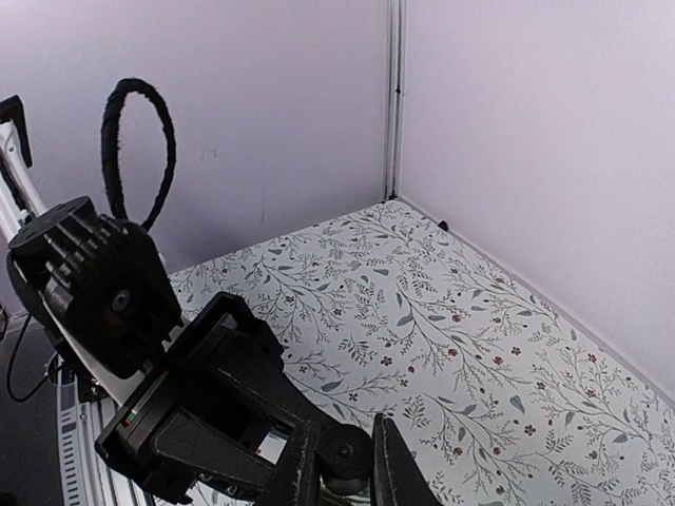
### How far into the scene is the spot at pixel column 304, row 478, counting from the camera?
Approximately 6.4 centimeters.

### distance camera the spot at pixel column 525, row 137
Approximately 56.0 centimeters.

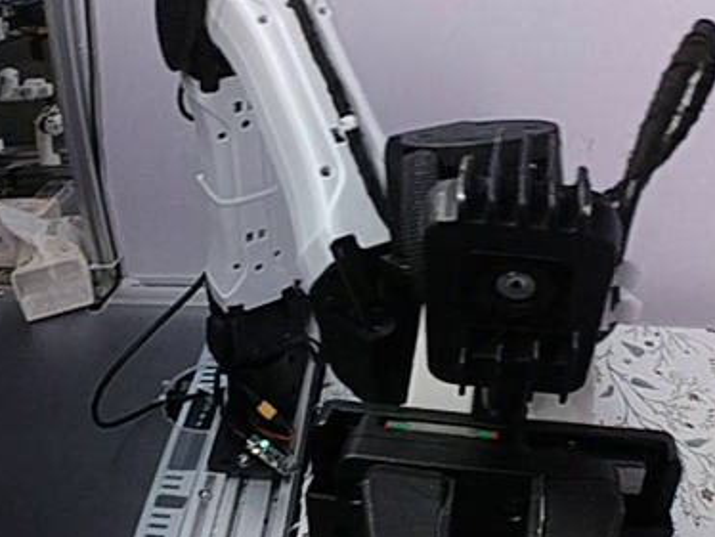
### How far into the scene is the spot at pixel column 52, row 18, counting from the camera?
Approximately 63.9 centimeters.

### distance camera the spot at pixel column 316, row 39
Approximately 31.9 centimeters.

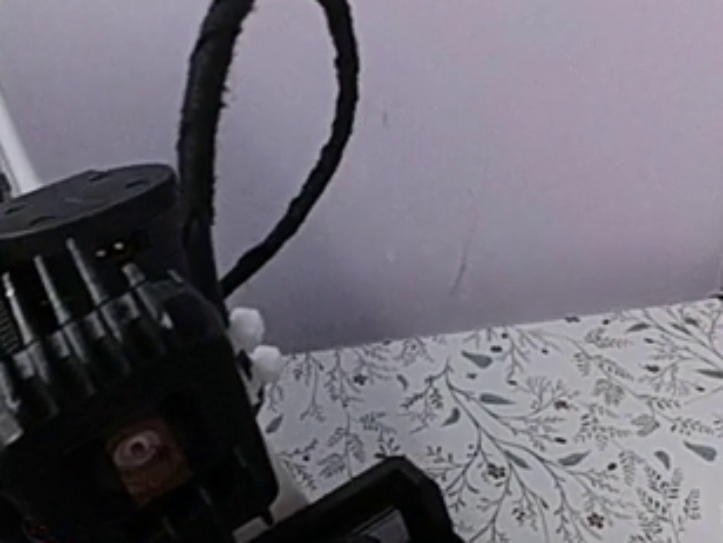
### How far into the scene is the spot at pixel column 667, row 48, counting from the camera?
Approximately 74.2 centimeters.

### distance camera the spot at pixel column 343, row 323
Approximately 82.3 centimeters.

